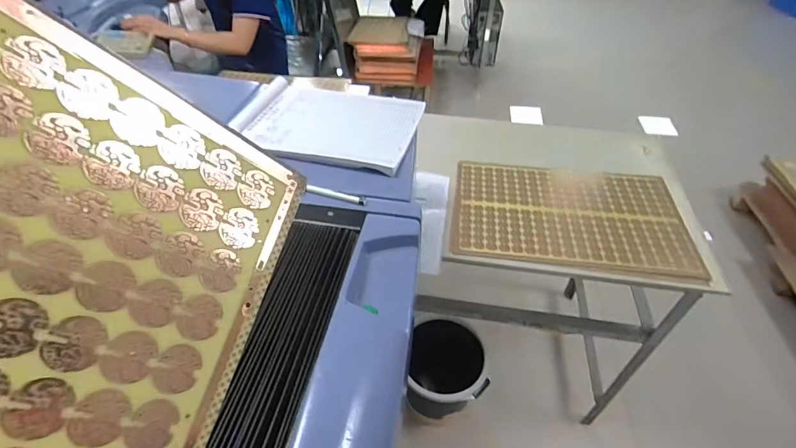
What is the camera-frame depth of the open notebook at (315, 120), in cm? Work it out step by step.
Edges: (242, 109), (412, 140)
True size parallel to the image plane ~ 30.8 cm
Size in the image = sqrt((412 - 242)**2 + (140 - 109)**2) = 173 px
Focal length ~ 410 px
Depth = focal length * true size / size in the image = 410 * 30.8 / 173 = 73.0 cm
